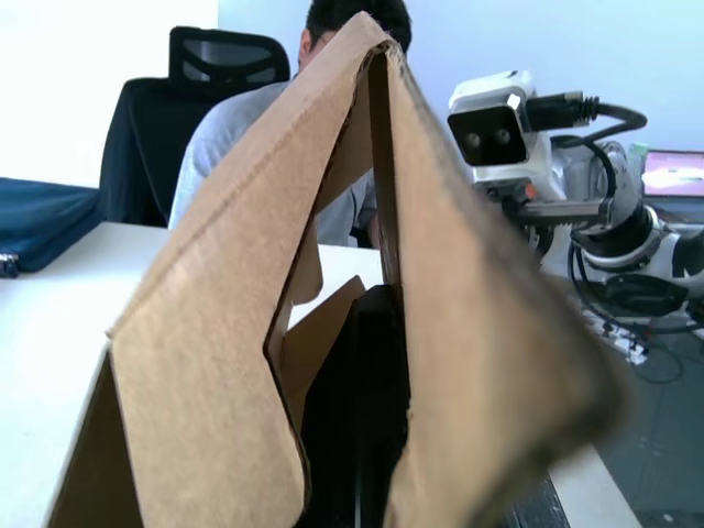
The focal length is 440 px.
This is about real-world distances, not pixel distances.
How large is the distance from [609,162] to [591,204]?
9.1 centimetres

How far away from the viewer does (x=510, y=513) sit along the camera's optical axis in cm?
5.6

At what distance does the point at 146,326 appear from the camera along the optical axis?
63 mm

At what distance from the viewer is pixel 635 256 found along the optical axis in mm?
349

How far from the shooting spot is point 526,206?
24.4 cm

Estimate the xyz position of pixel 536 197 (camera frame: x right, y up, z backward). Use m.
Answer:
(0.103, 0.037, -0.246)

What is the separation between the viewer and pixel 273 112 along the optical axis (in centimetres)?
7.0

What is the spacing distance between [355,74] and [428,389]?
47mm

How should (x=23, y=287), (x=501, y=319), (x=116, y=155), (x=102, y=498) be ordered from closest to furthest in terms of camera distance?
(x=501, y=319)
(x=102, y=498)
(x=23, y=287)
(x=116, y=155)

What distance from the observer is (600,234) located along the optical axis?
0.343 metres

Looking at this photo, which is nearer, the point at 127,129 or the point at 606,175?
the point at 606,175

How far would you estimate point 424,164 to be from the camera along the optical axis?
6.4cm

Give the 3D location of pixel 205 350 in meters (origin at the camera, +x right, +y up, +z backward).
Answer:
(-0.021, -0.012, -0.061)

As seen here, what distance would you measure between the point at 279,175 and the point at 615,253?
0.364 meters

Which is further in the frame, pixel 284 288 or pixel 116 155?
pixel 116 155

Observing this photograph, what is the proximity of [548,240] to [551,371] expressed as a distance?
0.761 feet

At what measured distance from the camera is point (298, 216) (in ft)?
0.200
